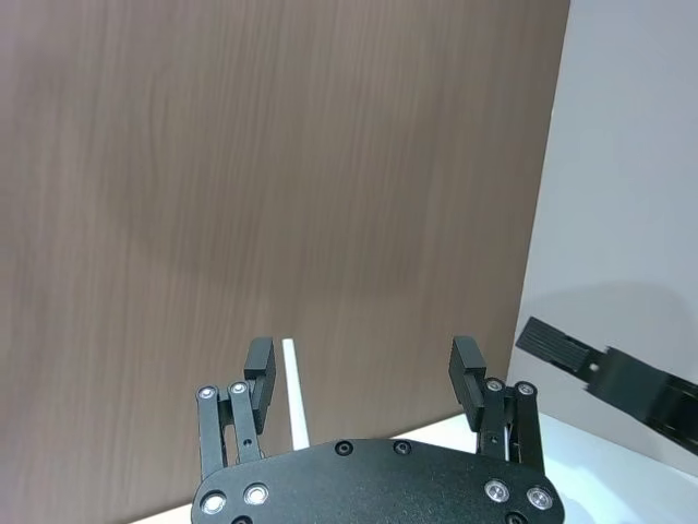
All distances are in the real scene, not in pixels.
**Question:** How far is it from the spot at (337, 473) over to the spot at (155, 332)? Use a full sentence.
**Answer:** The 3D distance between the spot at (337, 473) and the spot at (155, 332) comes to 270mm.

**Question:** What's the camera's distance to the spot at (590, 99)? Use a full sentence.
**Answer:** The z-distance from the camera to the spot at (590, 99) is 679mm.

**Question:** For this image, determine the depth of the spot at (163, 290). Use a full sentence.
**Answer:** Looking through the camera, the spot at (163, 290) is about 343mm away.

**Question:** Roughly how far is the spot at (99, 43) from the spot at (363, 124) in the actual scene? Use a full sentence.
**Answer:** Going straight from the spot at (99, 43) to the spot at (363, 124) covers 249mm.

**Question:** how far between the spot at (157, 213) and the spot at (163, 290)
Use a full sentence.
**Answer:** The estimated distance from the spot at (163, 290) to the spot at (157, 213) is 62mm.

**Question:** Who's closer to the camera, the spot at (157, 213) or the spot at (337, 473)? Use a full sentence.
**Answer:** Between the spot at (157, 213) and the spot at (337, 473), the one closer to the camera is the spot at (337, 473).

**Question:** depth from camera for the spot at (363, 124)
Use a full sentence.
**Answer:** The camera is separated from the spot at (363, 124) by 454mm.

